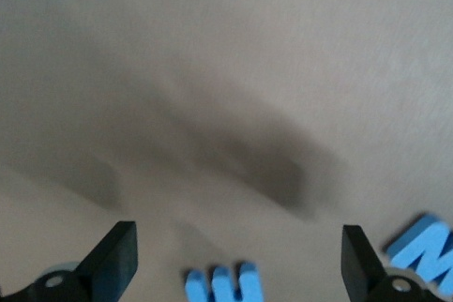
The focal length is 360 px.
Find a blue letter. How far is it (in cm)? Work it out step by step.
Position in the image: (442, 257)
Opposite edges: (419, 275), (448, 227)
Size in pixels = √((448 - 419)² + (275 - 227)²) = 56 px
Physical size ≈ 2.8 cm
Depth = focal length × physical size / size in pixels = 360 × 2.8 / 56 = 18.0 cm
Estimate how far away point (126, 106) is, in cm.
16.2
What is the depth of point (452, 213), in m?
0.176
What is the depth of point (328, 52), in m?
0.156
